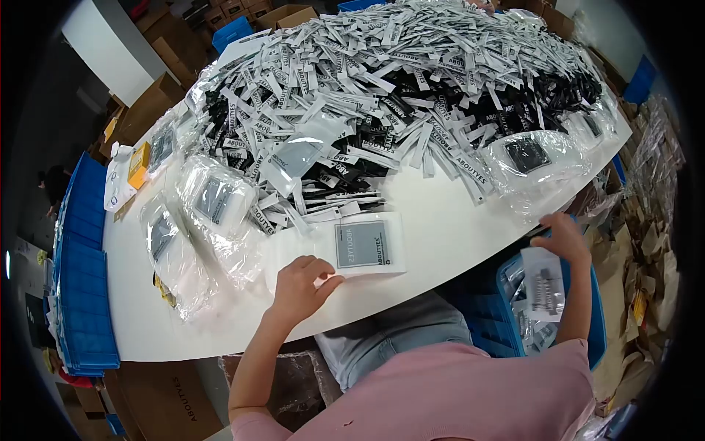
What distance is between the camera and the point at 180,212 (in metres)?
0.51

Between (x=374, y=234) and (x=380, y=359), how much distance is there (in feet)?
0.89

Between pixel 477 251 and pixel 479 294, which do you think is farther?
pixel 479 294

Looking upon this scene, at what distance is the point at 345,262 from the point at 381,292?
0.09m

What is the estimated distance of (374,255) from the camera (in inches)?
16.34

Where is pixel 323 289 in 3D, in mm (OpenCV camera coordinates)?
(-36, 102, 319)

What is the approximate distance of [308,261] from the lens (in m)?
0.33

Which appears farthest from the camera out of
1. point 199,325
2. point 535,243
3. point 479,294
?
point 479,294

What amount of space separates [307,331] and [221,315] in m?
0.23

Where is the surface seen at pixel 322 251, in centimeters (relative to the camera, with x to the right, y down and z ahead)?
(-5.0, 6.0, 42.2)

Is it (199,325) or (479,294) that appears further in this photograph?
(479,294)

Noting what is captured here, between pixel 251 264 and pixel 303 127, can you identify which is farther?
pixel 303 127

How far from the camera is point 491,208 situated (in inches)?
16.67

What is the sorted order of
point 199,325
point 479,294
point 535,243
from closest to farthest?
point 535,243, point 199,325, point 479,294

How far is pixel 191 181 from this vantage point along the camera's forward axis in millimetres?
474

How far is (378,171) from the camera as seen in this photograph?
487 millimetres

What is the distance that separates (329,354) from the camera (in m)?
0.52

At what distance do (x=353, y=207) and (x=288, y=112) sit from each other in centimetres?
30.7

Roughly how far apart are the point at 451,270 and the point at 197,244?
593mm

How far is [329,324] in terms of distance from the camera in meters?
0.40

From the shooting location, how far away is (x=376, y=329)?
0.50 meters

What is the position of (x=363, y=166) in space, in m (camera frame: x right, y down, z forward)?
(0.030, -0.111, 0.460)

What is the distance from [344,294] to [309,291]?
4.87 inches
